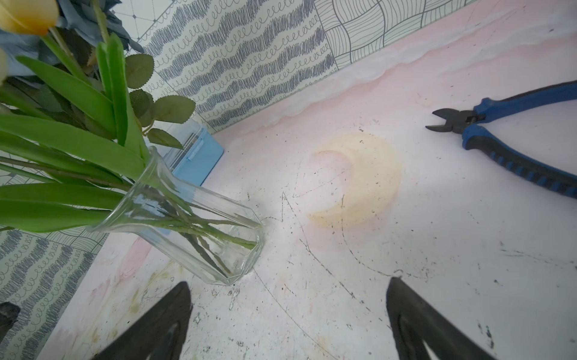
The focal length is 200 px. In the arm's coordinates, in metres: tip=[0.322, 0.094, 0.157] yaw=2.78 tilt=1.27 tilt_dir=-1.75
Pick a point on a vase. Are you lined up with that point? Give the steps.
Vase: pixel (191, 235)
Spot straight below the gripper: (364, 334)
Error right in the picture ≈ -0.156 m
Error up in the picture ≈ 0.087 m
Picture right, in the arm's axes = (cos(yaw), sin(yaw)) = (cos(2.78), sin(2.78)) = (-0.935, 0.354)
Picture up, in the arm's axes = (-sin(yaw), cos(yaw)) = (-0.354, -0.935)
Move = error right · picture right + error up · picture up = -0.156 · (-0.935, 0.354) + 0.087 · (-0.354, -0.935) = (0.115, -0.137) m
Goal = tip + move = (0.322, 0.094) + (0.115, -0.137) = (0.437, -0.043) m
Length of the move = √(0.115² + (-0.137)²) = 0.179 m
Lined up (within 0.02 m)? 0.179 ≥ 0.02, so no
